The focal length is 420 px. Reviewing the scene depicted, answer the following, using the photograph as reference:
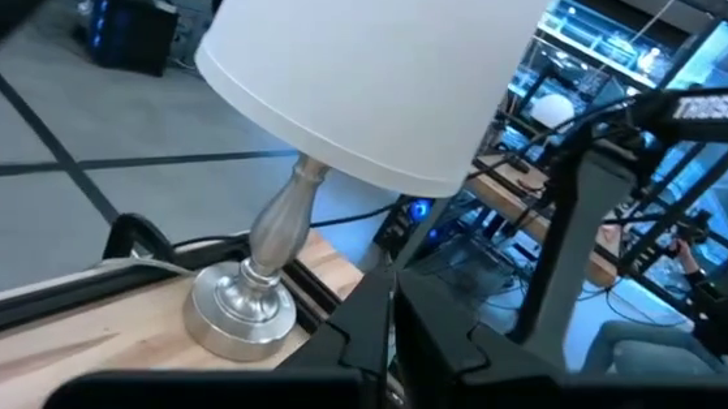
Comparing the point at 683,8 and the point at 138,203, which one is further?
the point at 683,8

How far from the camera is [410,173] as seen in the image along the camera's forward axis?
0.982ft

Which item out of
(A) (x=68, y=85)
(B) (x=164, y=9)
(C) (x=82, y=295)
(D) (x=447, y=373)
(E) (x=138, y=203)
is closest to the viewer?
(D) (x=447, y=373)

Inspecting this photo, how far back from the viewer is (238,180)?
8.442ft

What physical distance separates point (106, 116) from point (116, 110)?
0.438 feet

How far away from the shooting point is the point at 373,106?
278 millimetres

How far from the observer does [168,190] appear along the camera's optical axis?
213.9 centimetres

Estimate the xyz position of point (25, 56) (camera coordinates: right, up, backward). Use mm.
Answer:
(-2080, 908, -2542)

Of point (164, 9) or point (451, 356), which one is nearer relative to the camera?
point (451, 356)

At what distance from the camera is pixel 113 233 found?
1.672 ft

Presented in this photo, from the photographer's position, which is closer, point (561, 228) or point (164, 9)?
point (561, 228)

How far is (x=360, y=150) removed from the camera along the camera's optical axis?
28.0 cm

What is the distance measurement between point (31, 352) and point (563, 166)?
1.840 feet

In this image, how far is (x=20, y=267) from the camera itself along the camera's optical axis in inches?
53.83

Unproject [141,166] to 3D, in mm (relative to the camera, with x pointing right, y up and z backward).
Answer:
(-1179, 203, -2200)

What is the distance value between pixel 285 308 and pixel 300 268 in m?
0.112

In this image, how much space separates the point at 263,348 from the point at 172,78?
3.490 metres

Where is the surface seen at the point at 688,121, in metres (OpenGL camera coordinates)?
(0.283, 0.072, -0.373)

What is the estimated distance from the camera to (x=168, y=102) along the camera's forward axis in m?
2.996

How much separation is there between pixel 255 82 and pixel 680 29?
3.878 m

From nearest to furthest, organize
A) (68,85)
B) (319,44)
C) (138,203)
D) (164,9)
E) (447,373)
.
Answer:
(447,373) → (319,44) → (138,203) → (68,85) → (164,9)

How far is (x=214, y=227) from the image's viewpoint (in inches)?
81.45

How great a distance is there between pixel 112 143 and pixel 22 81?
2.175 ft
